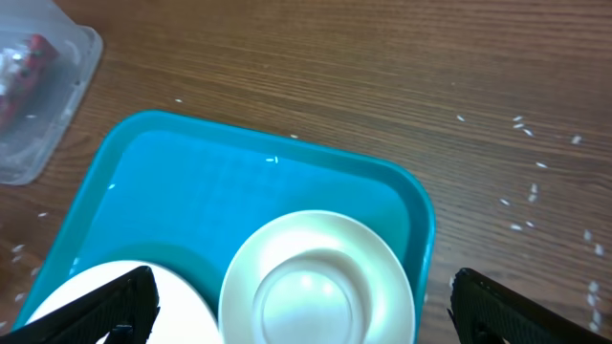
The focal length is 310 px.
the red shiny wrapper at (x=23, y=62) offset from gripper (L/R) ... Left by 0.29 metres
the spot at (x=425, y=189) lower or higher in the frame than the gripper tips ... Higher
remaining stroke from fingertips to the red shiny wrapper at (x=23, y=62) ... 0.26 metres
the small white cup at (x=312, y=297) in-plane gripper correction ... Right by 0.00 metres, down by 0.05 metres
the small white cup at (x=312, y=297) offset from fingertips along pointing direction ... 0.04 metres
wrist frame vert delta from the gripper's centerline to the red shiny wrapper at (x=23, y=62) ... Up by 0.04 metres
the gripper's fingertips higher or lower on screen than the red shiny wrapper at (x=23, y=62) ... Lower
